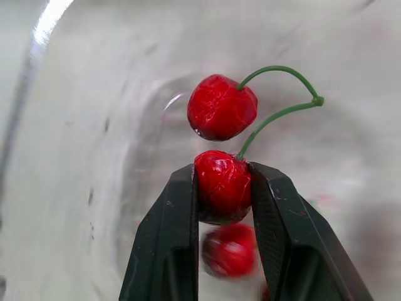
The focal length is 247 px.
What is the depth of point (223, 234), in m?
0.11
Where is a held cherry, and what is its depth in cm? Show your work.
Position in the image: (222, 188)
Opposite edges: (220, 151), (230, 220)
Apparent span = √((230 − 220)² + (220 − 151)²) = 70 px
Real span ≈ 2.6 cm
Depth = focal length × real span ÷ apparent span = 247 × 2.6 ÷ 70 = 9.2 cm
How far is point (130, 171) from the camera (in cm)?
14.2
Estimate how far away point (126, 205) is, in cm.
14.0
